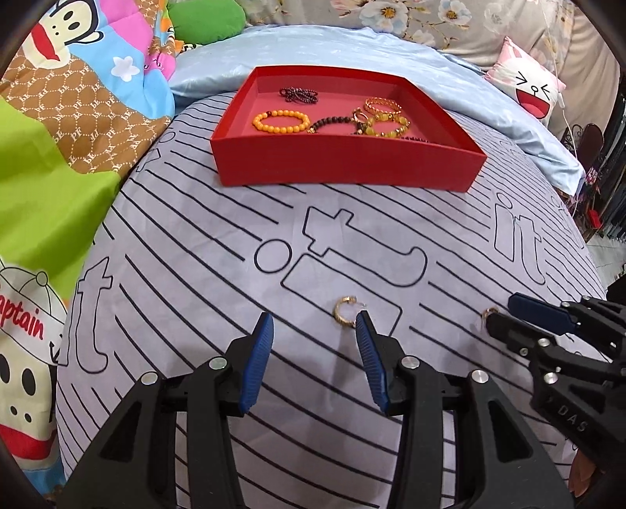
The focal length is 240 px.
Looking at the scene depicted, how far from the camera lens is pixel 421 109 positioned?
26.6 centimetres

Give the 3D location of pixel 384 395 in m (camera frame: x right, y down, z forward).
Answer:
(0.023, 0.045, 0.066)

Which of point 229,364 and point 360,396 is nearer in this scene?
point 229,364

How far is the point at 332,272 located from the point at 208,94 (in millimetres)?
380

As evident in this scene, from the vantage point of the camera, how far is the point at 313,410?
0.11 m

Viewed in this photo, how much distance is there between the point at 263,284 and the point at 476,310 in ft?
0.50

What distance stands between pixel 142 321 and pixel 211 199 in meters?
0.11

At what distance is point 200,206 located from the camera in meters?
0.18

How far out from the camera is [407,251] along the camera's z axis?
168 millimetres

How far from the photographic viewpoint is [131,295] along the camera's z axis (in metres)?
0.14

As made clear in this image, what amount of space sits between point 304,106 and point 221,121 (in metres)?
0.17

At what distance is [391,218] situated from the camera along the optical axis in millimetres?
184

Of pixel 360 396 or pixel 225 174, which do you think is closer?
pixel 360 396

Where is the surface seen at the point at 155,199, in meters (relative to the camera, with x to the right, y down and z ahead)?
(-0.144, -0.050, 0.183)

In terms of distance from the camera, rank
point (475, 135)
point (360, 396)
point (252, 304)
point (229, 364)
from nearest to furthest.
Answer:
1. point (229, 364)
2. point (360, 396)
3. point (252, 304)
4. point (475, 135)

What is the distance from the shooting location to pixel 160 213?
0.574ft

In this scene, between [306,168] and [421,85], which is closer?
[306,168]

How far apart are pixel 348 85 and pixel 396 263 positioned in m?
0.31

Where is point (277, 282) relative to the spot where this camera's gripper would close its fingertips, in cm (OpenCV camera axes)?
(-2.2, -1.7, 2.1)

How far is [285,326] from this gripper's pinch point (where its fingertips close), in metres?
0.02

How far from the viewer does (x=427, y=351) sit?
130 mm

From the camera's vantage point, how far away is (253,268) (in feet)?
0.51

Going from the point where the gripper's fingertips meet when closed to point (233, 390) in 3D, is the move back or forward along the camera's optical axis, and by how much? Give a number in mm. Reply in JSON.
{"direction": "back", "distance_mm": 64}

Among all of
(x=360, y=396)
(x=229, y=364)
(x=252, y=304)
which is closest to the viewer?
(x=229, y=364)

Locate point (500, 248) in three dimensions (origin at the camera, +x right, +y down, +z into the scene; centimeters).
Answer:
(17.6, -0.6, 17.7)

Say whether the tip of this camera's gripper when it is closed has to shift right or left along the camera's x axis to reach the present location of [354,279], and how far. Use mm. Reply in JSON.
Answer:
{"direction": "right", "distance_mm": 27}

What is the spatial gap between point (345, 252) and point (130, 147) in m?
0.28
